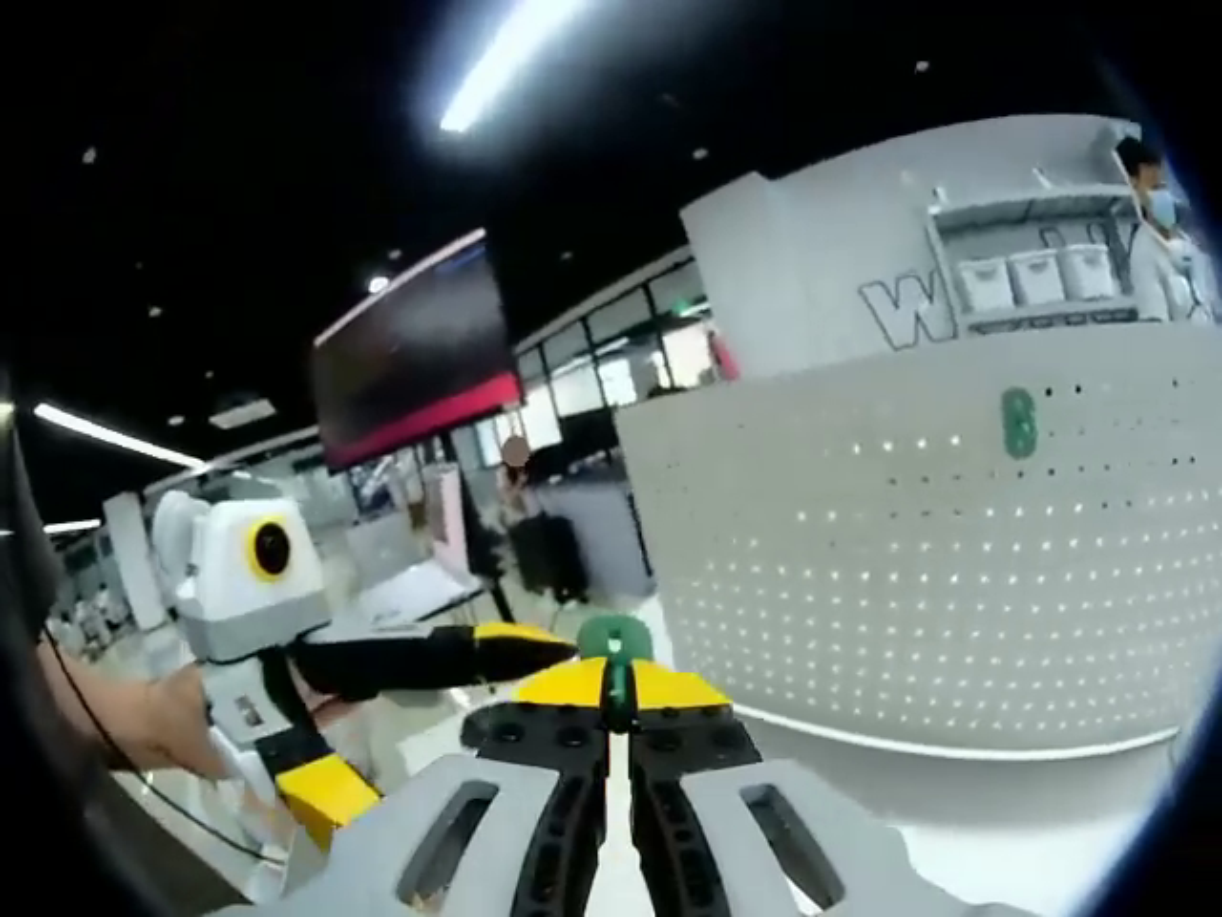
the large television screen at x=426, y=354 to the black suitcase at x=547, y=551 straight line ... 2133 millimetres.
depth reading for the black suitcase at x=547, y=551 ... 2669 millimetres.
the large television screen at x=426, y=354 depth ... 675 millimetres.
